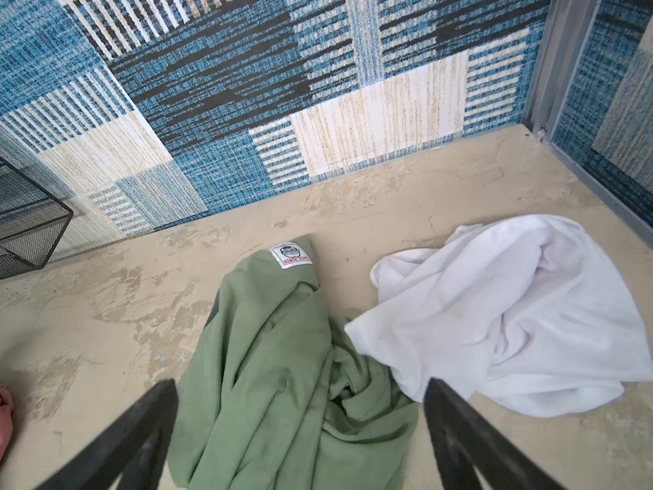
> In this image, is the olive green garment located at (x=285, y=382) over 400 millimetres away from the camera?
No.
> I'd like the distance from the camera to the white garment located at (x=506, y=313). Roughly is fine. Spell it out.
Two hundred nineteen millimetres.
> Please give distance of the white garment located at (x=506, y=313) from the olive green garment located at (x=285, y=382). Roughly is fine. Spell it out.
One hundred seventy-six millimetres.
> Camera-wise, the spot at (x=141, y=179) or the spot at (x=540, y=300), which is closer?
The spot at (x=540, y=300).
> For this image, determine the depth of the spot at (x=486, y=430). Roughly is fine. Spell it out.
Seventy-five millimetres.
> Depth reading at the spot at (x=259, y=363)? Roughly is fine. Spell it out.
Two hundred twenty-nine millimetres.
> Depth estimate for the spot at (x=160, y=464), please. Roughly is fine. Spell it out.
Eighty-one millimetres.
